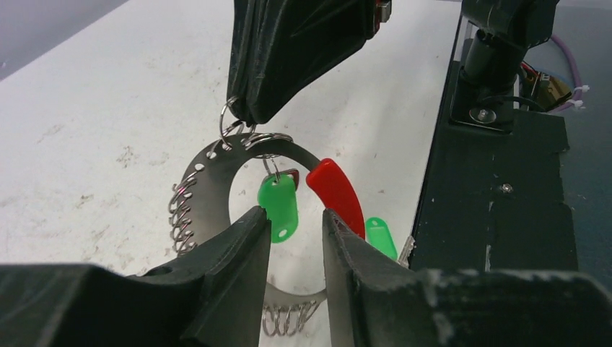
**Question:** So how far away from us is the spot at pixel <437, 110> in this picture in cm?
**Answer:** ~40.0 centimetres

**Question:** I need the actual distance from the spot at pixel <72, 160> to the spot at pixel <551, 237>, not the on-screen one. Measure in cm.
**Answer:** ~53.9 centimetres

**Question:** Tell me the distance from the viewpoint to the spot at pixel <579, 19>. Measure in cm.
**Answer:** ~50.3 centimetres

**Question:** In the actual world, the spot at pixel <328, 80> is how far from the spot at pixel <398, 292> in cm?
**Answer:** ~44.7 centimetres

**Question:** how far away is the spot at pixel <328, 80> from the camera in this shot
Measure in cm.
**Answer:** ~45.4 centimetres

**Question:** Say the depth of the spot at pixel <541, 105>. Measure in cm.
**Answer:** ~39.5 centimetres

